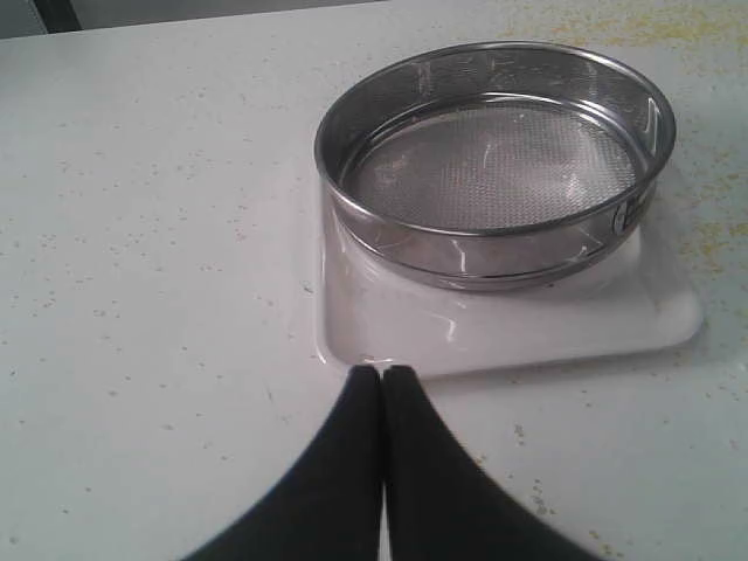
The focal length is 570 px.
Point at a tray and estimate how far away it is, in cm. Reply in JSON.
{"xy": [503, 332], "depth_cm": 29.7}
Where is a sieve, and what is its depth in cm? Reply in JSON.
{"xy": [496, 163], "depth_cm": 39.7}
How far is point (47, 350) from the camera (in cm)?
31.3
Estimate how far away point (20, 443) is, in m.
0.271
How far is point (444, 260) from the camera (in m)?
0.295
